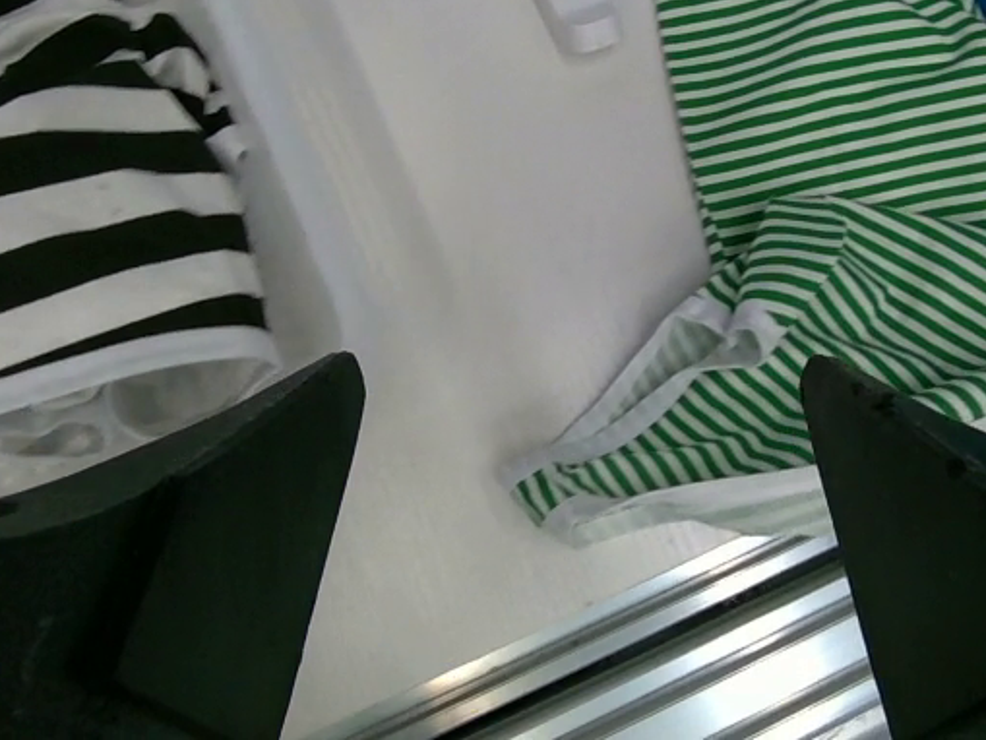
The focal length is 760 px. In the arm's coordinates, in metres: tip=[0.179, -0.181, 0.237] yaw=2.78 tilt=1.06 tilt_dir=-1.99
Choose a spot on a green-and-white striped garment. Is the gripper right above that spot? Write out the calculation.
Green-and-white striped garment: at (919, 221)
Where the gripper would land: (550, 407)
Offset right in the picture: about 0.181 m
Offset up in the picture: about 0.093 m
Picture right, in the arm's axes = (cos(yaw), sin(yaw)) = (cos(2.78), sin(2.78)) = (-0.935, 0.354)
Picture up, in the arm's axes = (-sin(yaw), cos(yaw)) = (-0.354, -0.935)
Move = offset right * picture right + offset up * picture up = 0.181 * (-0.935, 0.354) + 0.093 * (-0.354, -0.935) = (-0.202, -0.023) m
Target = tip + move = (0.179, -0.181) + (-0.202, -0.023) = (-0.023, -0.204) m
Length of the move = sqrt((-0.202)^2 + (-0.023)^2) = 0.203 m
Lined up (within 0.02 m)? 0.203 >= 0.02, so no
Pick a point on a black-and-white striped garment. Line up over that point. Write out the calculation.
Black-and-white striped garment: at (115, 266)
Where the gripper would land: (550, 407)
Offset right in the picture: about -0.166 m
Offset up in the picture: about 0.048 m
Picture right, in the arm's axes = (cos(yaw), sin(yaw)) = (cos(2.78), sin(2.78)) = (-0.935, 0.354)
Picture up, in the arm's axes = (-sin(yaw), cos(yaw)) = (-0.354, -0.935)
Move = offset right * picture right + offset up * picture up = -0.166 * (-0.935, 0.354) + 0.048 * (-0.354, -0.935) = (0.138, -0.104) m
Target = tip + move = (0.179, -0.181) + (0.138, -0.104) = (0.317, -0.285) m
Length of the move = sqrt(0.138^2 + (-0.104)^2) = 0.173 m
Lined up already (within 0.02 m)? 0.173 >= 0.02, so no
